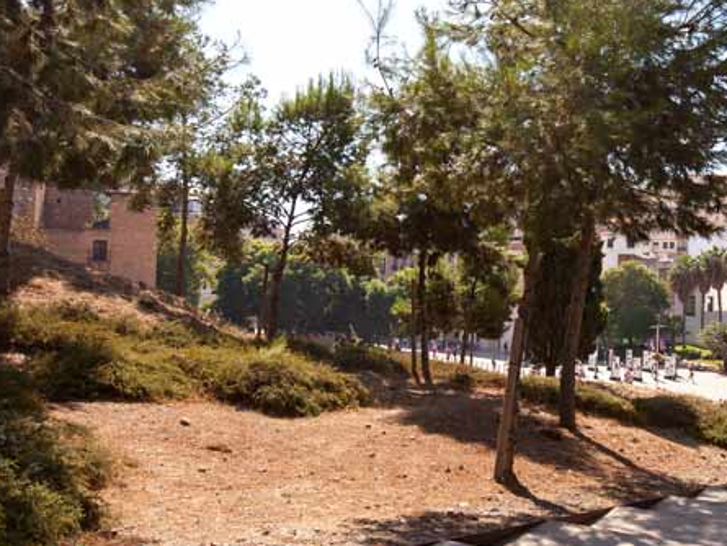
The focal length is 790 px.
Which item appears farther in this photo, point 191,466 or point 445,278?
point 445,278

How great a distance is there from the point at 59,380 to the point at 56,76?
4172 millimetres

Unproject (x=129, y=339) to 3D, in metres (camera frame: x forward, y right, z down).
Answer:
(16.55, -4.18, 1.26)

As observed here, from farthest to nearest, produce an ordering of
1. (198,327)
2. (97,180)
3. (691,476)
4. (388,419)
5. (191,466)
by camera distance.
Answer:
(198,327)
(97,180)
(388,419)
(691,476)
(191,466)

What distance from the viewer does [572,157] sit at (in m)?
8.45

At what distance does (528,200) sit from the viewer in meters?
9.03

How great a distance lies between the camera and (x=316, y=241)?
913 inches

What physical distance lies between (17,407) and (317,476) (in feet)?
11.4

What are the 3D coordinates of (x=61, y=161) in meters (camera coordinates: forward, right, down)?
(14.24, -4.58, -1.79)

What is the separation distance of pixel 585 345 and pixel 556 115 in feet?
43.4

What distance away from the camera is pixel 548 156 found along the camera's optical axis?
8483 millimetres

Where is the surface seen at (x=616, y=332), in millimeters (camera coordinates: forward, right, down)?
(71721, 24109, 5652)

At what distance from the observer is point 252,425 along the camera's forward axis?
11.7 metres

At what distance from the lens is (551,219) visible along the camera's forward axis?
910 cm

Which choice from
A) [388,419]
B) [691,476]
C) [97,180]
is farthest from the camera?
[97,180]

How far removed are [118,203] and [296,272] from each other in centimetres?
2001

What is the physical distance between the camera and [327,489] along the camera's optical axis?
8660 millimetres

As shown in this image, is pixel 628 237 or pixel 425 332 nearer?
pixel 628 237

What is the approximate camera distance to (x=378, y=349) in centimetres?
2395

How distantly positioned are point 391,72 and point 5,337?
27.4 ft

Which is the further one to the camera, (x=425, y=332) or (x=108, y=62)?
(x=425, y=332)

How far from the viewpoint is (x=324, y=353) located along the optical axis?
68.8 ft

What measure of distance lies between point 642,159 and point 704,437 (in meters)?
6.30
